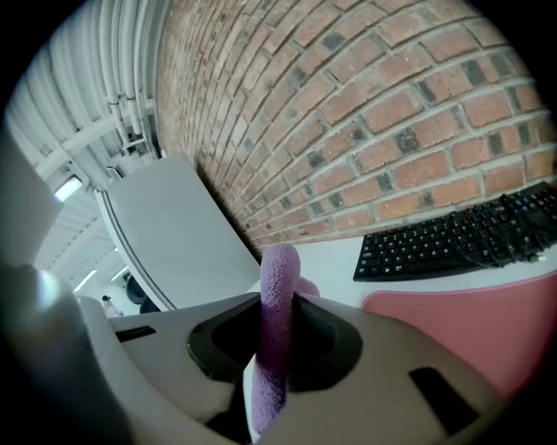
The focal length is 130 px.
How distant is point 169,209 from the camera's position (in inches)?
21.29

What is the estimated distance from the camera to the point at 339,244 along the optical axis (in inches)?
13.74

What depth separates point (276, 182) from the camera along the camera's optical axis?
417 millimetres

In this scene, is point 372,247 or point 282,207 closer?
point 372,247

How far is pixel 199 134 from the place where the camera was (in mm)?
535

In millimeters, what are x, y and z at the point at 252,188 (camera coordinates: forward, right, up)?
(515, -106, 162)

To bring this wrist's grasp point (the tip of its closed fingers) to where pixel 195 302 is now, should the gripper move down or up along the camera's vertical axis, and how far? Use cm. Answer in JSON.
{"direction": "down", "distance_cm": 31.1}

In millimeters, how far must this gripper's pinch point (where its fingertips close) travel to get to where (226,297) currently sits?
667

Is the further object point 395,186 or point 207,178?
point 207,178

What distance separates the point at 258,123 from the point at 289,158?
0.477 ft

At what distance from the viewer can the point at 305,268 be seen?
1.150ft

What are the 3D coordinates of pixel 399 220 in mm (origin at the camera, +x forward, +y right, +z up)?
(233, 267, 17)

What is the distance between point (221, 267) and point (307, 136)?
677 mm

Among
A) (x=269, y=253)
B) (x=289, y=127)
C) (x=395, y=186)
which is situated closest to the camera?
(x=269, y=253)

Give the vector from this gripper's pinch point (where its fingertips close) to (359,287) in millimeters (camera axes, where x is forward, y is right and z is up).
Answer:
(89, 145, -49)

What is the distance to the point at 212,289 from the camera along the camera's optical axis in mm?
596

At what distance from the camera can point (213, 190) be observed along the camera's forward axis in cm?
79.4

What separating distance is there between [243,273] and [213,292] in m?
0.190

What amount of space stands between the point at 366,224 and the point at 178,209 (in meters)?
0.781

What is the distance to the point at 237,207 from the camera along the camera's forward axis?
27.56 inches

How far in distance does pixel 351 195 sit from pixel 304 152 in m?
0.156

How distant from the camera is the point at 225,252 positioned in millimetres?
677

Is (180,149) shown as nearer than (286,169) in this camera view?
No

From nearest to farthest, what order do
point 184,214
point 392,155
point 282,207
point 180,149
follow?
1. point 392,155
2. point 282,207
3. point 184,214
4. point 180,149

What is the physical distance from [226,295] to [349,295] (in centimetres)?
63.9

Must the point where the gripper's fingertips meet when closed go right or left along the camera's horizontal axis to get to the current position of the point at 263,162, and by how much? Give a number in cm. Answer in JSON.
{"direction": "left", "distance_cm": 4.4}

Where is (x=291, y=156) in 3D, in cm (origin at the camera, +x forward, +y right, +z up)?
(32.5, 3.5, 19.2)
